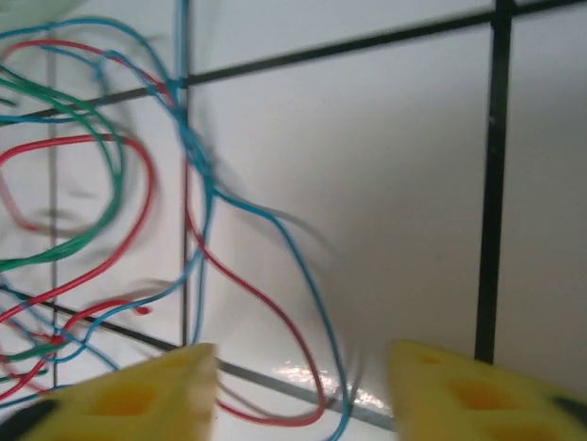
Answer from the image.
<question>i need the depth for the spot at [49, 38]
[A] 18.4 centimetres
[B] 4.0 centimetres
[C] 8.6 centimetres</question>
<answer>[A] 18.4 centimetres</answer>
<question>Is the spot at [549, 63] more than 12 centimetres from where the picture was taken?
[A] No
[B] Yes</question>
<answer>[A] No</answer>
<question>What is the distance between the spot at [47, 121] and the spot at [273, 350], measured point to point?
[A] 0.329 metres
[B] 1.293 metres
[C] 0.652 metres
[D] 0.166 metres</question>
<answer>[D] 0.166 metres</answer>
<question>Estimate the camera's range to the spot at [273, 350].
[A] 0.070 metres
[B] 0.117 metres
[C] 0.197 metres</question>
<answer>[B] 0.117 metres</answer>
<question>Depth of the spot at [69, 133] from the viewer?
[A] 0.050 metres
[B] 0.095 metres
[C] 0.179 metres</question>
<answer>[C] 0.179 metres</answer>
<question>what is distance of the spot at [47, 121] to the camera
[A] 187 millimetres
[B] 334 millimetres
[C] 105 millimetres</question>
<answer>[A] 187 millimetres</answer>
